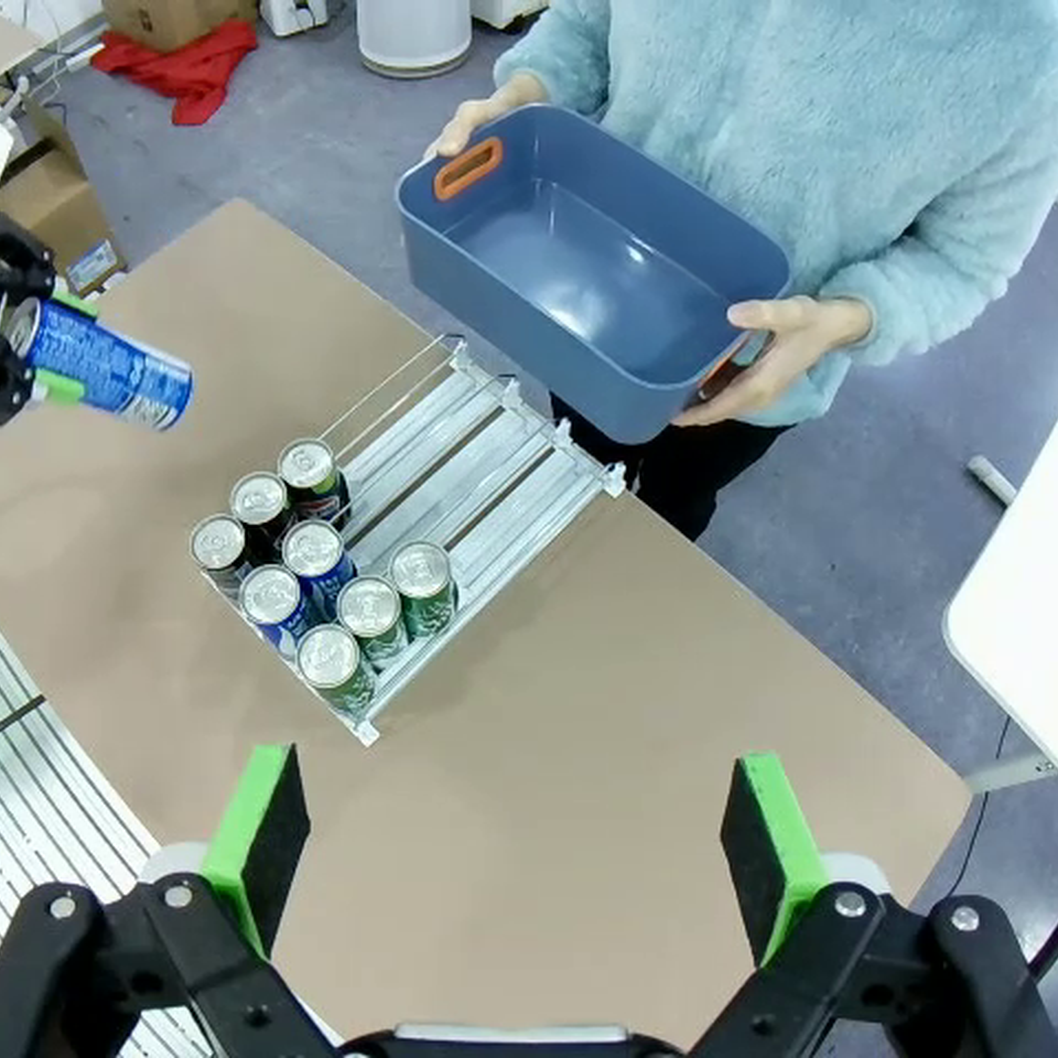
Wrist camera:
Which way, left or right, should the green beverage can near [422, 574] be dragged across the image to reach the blue can near [84, 362]?
1) left 2) right
1
From what you can see, is the green beverage can near [422, 574] too wide to fit between fingers opened to 24 mm?
1) No 2) Yes
2
The green beverage can near [422, 574] stays put while the blue can near [84, 362] is moved to it. Is that move closer to the camera or farther from the camera?
1) farther 2) closer
1
To reach the blue can near [84, 362], which vertical direction in the picture must the green beverage can near [422, 574] travel?
1) up 2) down
1
